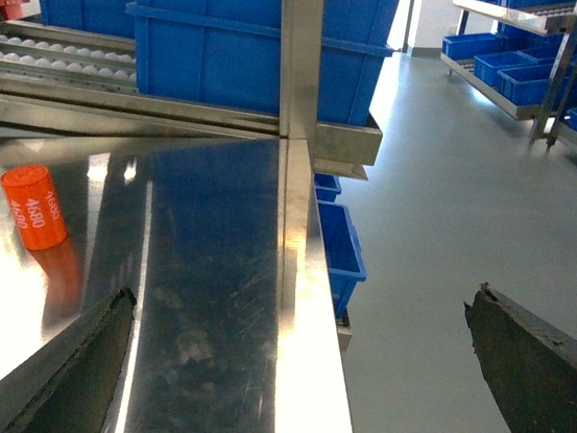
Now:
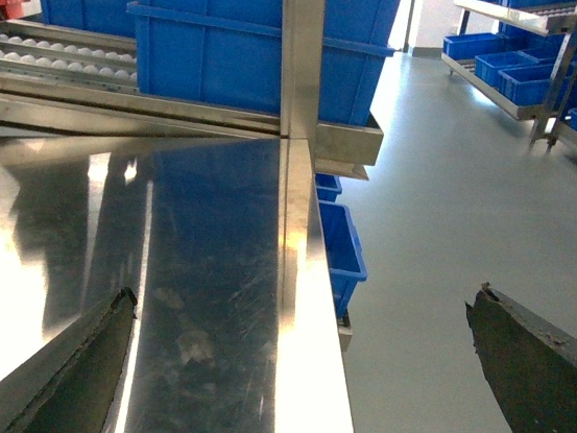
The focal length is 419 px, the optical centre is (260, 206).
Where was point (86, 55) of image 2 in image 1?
[85, 56]
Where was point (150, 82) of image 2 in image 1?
[150, 83]
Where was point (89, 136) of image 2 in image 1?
[88, 136]
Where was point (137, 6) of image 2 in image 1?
[136, 7]
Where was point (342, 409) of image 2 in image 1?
[341, 408]
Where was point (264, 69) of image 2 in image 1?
[263, 69]
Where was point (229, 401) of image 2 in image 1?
[228, 400]
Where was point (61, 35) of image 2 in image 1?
[60, 36]
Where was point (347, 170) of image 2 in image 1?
[347, 170]
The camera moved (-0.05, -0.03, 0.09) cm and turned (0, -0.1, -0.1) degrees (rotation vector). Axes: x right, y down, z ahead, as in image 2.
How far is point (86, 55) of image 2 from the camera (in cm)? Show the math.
In image 1: (85, 56)
Lens distortion: small
With the camera's turn undone = (85, 56) rotated by (0, 0.1, 0.1) degrees = (86, 56)
Disparity in y = 56 - 55 = 1 px, too small to triangulate
Estimated depth: about 105.8 cm
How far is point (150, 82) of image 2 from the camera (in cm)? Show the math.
In image 1: (150, 83)
Lens distortion: small
With the camera's turn undone = (150, 83) rotated by (0, 0.1, 0.1) degrees = (151, 83)
Disparity in x = 151 - 150 = 1 px, too small to triangulate
Estimated depth: about 80.5 cm
